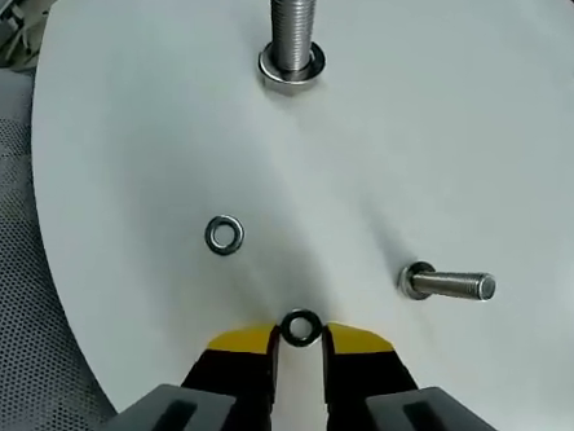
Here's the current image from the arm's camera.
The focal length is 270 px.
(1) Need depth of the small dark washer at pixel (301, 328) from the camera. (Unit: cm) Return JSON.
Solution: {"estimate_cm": 12.6}
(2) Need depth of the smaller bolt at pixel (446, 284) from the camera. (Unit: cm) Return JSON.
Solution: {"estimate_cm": 9.1}
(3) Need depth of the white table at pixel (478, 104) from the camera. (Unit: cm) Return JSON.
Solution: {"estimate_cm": 15.1}
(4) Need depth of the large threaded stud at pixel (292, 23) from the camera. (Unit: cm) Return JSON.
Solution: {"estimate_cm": 9.4}
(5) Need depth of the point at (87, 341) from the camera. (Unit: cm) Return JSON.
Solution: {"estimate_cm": 12.2}
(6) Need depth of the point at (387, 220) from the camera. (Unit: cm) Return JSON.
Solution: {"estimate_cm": 13.6}
